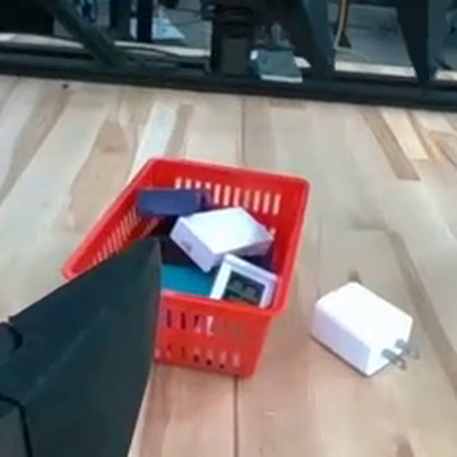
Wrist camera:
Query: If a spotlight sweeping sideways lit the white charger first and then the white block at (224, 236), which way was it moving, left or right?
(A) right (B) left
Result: B
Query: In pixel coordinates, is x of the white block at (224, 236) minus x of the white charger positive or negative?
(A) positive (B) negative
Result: B
